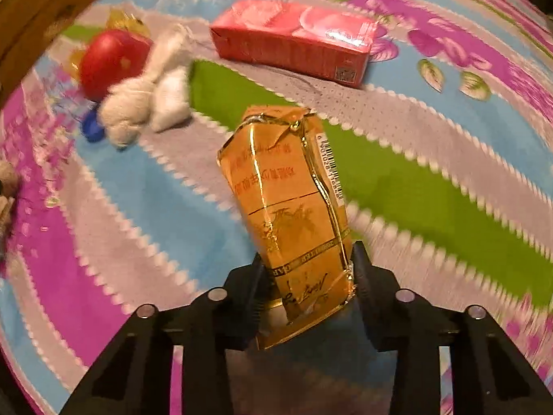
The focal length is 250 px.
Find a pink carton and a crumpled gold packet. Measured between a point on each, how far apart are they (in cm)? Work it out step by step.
Pink carton: at (295, 36), depth ≈ 14.7 cm
Crumpled gold packet: at (283, 192), depth ≈ 9.6 cm
Offset in the image plane ≈ 10.3 cm
Depth offset = 14.7 - 9.6 = 5.1 cm
Distance = √(offset in the image plane² + depth offset²) = √(10.3² + 5.1²) = 11.5 cm
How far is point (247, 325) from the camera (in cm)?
6.8
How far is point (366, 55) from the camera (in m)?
0.15
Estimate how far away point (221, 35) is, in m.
0.16
